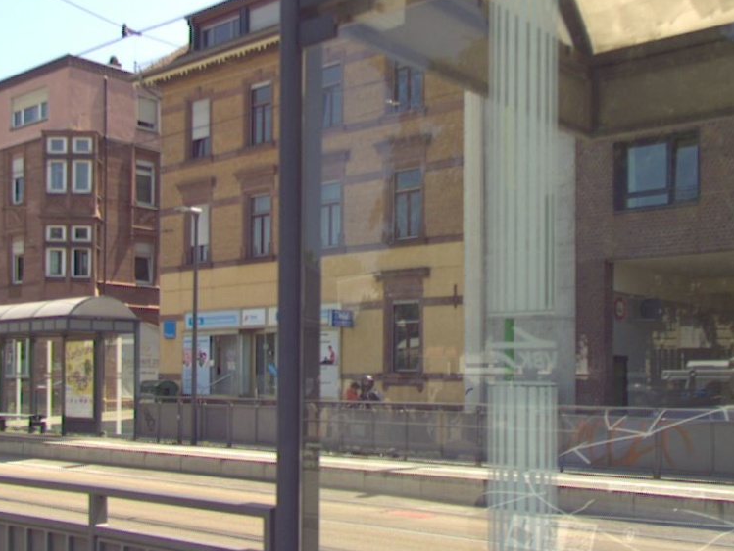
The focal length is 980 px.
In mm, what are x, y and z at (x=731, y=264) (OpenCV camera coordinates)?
(9097, -218, 25308)

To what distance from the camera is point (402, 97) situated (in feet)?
7.59

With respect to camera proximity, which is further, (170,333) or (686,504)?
(170,333)

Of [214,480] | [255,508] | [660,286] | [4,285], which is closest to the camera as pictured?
[255,508]

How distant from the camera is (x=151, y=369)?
42.5m

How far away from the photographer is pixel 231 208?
33495 mm

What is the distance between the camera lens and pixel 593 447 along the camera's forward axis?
14020 mm

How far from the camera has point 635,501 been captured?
11245 mm

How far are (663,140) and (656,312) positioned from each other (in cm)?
428

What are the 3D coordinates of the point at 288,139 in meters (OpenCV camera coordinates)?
(-0.21, -0.34, 2.55)

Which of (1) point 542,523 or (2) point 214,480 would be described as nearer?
(1) point 542,523

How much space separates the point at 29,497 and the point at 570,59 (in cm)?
1243

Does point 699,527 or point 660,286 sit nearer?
point 699,527

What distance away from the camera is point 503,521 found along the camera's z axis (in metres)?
11.6

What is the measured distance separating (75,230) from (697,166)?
25482 millimetres

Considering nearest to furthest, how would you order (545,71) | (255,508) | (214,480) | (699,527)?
(545,71) → (699,527) → (255,508) → (214,480)

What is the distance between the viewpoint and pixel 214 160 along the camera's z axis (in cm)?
3421

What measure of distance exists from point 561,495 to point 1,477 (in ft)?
30.4

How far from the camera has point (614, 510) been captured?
1135cm

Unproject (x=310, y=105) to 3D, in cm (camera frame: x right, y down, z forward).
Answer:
(-15, -42, 257)

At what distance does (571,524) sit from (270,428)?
8090mm

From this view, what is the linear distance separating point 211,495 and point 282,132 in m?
11.8

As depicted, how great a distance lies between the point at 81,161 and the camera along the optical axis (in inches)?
1567
